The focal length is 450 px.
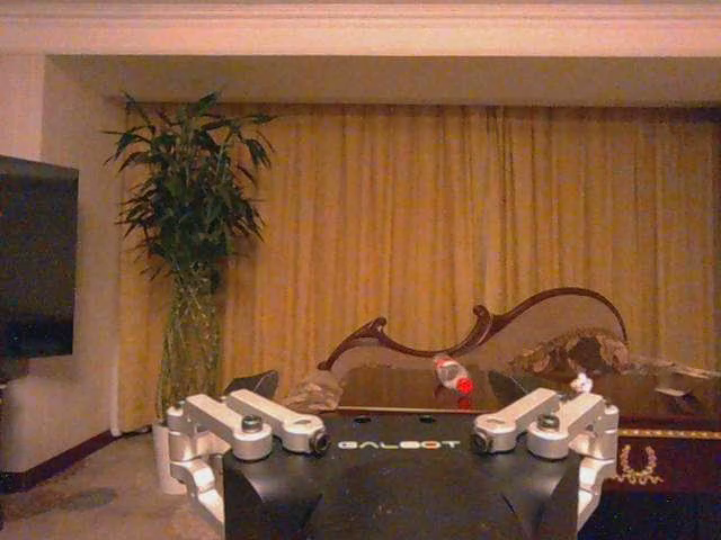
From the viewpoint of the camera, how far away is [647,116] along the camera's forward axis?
3057mm

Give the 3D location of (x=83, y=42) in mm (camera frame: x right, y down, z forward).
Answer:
(-1473, -1237, 2325)

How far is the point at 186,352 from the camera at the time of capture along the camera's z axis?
2.403 m

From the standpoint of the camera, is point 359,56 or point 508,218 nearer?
point 359,56

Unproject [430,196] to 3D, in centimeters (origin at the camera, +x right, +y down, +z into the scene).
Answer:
(47.2, -54.4, 304.1)

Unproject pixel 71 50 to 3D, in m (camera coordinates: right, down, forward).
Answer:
(-1.539, -1.196, 2.326)

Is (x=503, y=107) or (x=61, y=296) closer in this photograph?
(x=61, y=296)

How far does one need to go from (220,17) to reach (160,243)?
124.2 cm

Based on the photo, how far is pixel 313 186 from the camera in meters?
3.062

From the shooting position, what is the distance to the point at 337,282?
303.6 cm

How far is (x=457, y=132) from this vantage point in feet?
10.017

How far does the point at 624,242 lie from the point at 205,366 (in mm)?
2814

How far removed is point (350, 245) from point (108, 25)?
183.6 centimetres

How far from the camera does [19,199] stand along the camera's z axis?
6.624ft

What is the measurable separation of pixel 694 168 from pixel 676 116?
383 millimetres

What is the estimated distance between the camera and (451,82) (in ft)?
8.643

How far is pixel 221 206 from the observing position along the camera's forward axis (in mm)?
2363

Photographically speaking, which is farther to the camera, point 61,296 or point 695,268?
point 695,268

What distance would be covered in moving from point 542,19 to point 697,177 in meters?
1.706

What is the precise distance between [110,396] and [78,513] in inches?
40.75

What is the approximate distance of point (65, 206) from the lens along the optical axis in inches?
86.62
